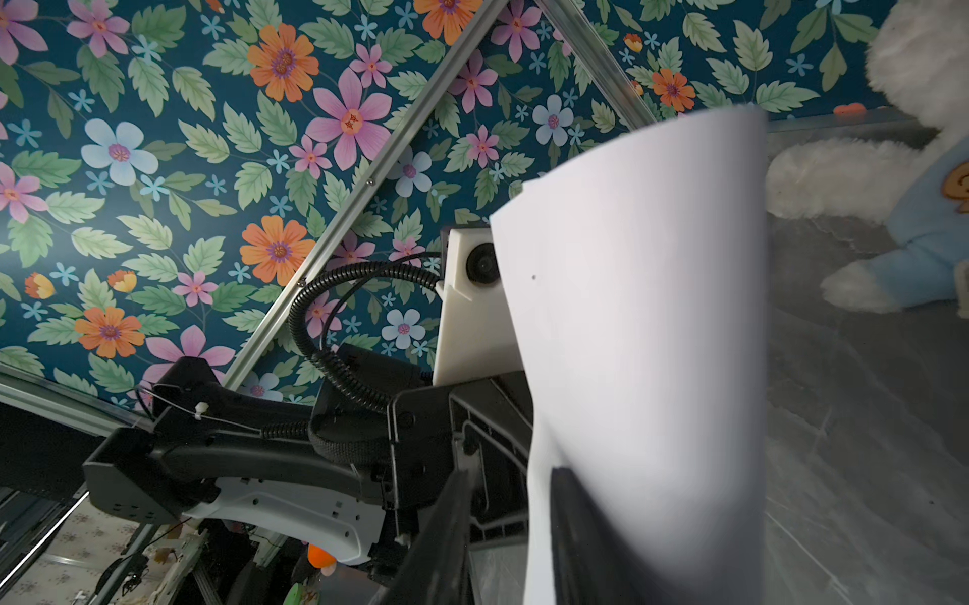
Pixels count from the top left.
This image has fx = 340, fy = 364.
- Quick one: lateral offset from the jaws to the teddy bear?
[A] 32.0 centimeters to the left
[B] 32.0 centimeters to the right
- B
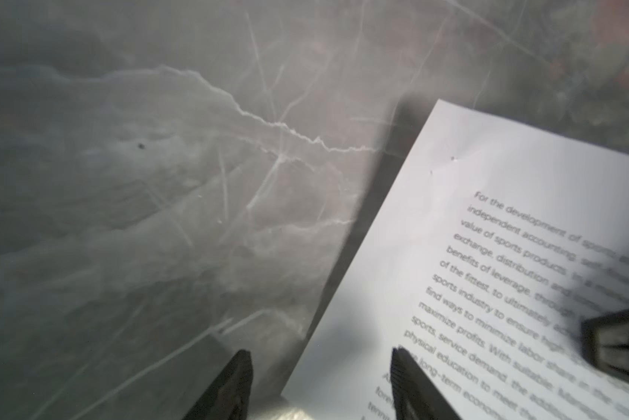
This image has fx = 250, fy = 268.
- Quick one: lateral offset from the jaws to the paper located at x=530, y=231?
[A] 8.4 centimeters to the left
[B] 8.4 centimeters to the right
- B
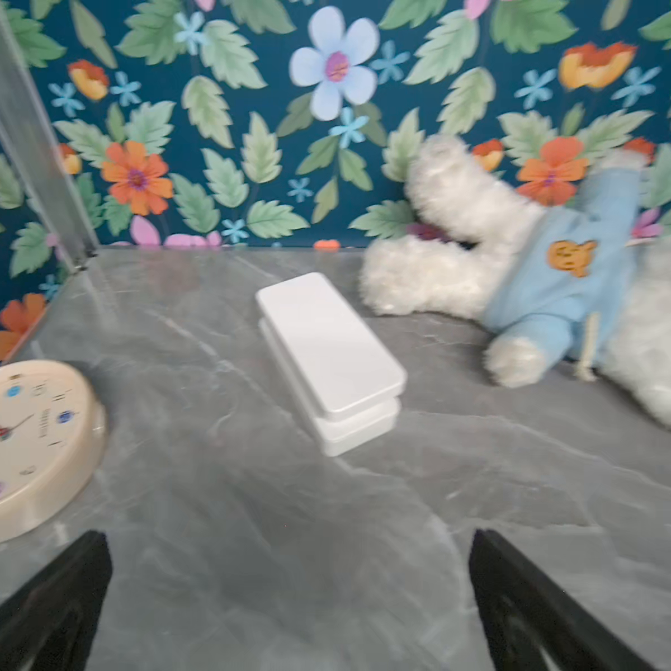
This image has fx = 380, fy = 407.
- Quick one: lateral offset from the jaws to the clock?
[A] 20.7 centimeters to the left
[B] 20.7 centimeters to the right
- A
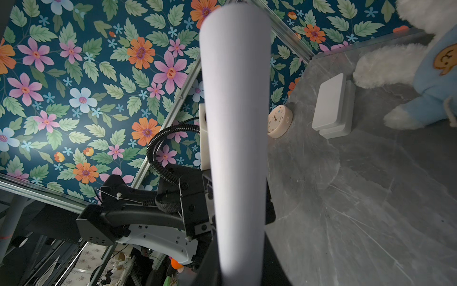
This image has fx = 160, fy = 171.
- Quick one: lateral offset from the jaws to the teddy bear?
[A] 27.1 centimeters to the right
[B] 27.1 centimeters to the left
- A
